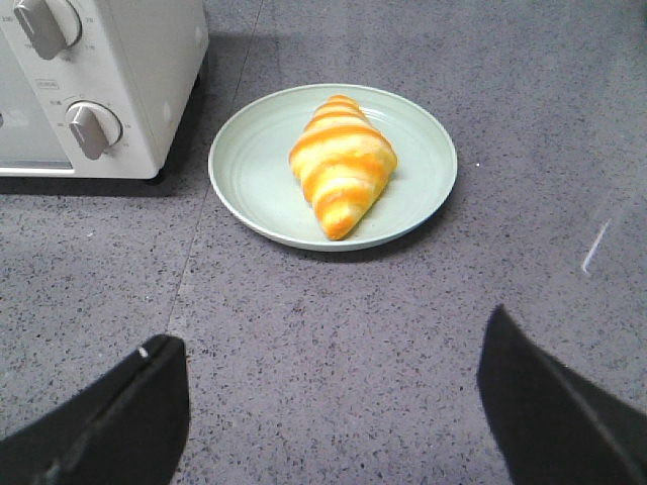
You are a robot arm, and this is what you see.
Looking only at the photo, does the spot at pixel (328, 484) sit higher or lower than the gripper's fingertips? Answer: lower
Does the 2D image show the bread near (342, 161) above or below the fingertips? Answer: above
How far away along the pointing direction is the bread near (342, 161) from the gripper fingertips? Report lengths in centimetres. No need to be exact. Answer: approx. 26 centimetres
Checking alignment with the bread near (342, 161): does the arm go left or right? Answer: right
